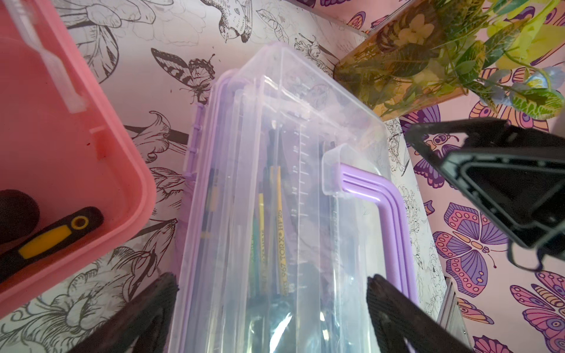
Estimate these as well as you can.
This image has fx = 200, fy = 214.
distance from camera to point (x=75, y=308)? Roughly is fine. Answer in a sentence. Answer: Its depth is about 5 inches.
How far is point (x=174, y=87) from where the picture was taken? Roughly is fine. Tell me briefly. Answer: 8 inches from the camera.
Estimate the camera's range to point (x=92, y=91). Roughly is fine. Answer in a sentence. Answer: Its depth is about 4 inches.
